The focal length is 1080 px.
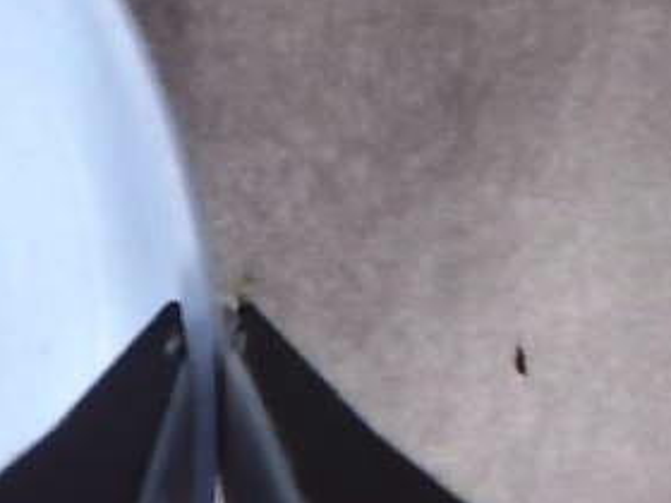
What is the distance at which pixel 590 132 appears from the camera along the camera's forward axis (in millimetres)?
213

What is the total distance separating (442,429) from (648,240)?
0.181ft

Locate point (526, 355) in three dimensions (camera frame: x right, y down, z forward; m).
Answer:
(0.037, 0.020, 0.221)

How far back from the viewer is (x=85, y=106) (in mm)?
149

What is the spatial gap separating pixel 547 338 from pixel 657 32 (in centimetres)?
6.2

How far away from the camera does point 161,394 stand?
0.105 meters

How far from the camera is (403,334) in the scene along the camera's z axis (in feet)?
0.745

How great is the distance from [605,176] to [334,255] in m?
0.056

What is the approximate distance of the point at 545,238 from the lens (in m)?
0.217

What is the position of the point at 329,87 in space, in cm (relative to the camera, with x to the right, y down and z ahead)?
(-0.1, -3.4, 22.4)

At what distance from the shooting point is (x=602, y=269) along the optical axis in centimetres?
21.5

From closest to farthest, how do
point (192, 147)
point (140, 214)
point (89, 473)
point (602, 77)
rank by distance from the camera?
point (89, 473), point (140, 214), point (602, 77), point (192, 147)

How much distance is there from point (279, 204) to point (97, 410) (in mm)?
133

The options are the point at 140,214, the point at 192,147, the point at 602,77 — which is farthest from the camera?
the point at 192,147

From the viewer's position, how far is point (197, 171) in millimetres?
235

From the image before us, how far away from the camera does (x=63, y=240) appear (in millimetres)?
160

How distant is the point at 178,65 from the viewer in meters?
0.233

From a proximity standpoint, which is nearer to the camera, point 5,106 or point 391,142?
point 5,106

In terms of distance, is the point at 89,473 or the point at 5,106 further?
the point at 5,106

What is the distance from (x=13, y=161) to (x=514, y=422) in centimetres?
11.4

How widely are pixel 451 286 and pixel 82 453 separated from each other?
0.138m

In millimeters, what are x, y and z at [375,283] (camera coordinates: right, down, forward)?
(8, 7, 227)

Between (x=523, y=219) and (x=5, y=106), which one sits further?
(x=523, y=219)
